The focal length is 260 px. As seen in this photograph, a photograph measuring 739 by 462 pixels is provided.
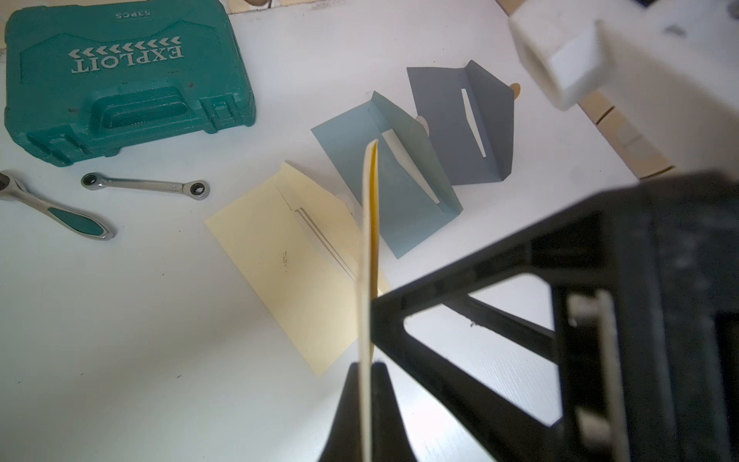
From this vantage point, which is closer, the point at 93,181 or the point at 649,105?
the point at 649,105

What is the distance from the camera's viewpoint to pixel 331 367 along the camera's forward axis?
0.279 metres

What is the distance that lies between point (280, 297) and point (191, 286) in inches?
3.88

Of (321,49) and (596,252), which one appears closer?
(596,252)

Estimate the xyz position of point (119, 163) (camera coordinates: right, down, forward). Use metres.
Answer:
(-0.310, -0.079, 0.320)

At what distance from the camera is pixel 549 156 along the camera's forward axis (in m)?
0.420

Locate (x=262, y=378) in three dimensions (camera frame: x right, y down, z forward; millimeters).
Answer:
(-110, 143, 267)

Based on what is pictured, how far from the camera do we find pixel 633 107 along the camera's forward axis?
0.088 metres

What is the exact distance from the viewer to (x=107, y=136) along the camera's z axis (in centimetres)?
29.6

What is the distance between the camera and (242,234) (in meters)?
0.312

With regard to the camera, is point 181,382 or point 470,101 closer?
point 181,382

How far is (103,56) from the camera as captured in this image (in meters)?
0.305

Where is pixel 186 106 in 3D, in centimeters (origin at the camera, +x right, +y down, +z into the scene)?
(-22.7, -14.5, 32.0)

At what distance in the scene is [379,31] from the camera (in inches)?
18.45

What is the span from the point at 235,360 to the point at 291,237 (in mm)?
136

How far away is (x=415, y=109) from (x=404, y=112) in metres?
0.081

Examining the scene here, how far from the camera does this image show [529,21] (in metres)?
0.087

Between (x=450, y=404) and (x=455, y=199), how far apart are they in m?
0.292

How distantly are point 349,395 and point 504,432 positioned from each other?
0.042 m

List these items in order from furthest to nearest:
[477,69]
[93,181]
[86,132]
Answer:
1. [477,69]
2. [93,181]
3. [86,132]

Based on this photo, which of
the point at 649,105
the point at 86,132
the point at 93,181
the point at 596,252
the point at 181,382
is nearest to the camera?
the point at 596,252

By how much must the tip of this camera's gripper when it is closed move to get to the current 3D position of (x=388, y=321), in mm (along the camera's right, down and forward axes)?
(7, -19, 1)

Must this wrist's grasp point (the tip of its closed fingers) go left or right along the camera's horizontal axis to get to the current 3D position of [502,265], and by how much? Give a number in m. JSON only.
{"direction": "right", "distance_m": 0.037}

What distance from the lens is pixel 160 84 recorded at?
0.305 meters

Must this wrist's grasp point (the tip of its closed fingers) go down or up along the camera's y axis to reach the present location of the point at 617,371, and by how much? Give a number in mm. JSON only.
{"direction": "up", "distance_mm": 27}

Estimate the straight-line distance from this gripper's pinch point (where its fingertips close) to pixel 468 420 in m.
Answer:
0.036

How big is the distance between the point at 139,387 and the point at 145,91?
1.002ft
